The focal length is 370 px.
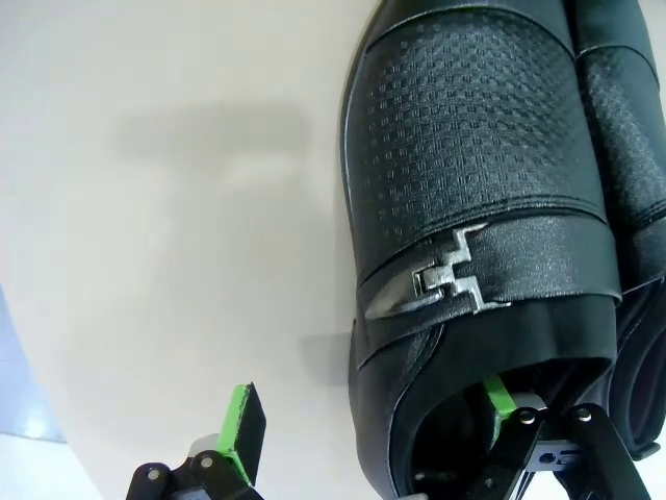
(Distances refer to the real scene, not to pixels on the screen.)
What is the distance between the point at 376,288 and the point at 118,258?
4.45 inches

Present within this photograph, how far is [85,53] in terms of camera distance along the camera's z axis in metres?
0.110

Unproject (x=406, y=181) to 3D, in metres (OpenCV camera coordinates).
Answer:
(0.020, -0.027, 0.112)

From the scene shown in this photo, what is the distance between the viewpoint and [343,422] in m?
0.205

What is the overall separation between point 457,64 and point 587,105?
0.073m

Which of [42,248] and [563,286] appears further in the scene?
[42,248]

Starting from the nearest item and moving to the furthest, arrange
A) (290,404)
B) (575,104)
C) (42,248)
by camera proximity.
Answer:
(575,104)
(42,248)
(290,404)

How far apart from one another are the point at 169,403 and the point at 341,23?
199mm

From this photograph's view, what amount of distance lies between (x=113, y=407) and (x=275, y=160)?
0.158 metres

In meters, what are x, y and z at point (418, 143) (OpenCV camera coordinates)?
(0.024, -0.039, 0.110)

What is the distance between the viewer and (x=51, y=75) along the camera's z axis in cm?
10.9

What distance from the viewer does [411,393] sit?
0.332 feet

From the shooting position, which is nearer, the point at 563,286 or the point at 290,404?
the point at 563,286

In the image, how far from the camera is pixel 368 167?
12.4 centimetres

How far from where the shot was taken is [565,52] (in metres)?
0.110

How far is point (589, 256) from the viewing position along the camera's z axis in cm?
9.1

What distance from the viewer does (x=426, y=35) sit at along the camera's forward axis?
0.352ft

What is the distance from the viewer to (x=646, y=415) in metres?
0.157

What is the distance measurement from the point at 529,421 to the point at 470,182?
0.068 meters

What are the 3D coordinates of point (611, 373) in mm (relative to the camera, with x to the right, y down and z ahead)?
(122, 46, 134)

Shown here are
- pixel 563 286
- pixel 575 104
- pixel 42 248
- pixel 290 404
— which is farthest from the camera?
pixel 290 404

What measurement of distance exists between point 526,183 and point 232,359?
0.149 m

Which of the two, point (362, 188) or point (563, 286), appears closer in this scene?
point (563, 286)
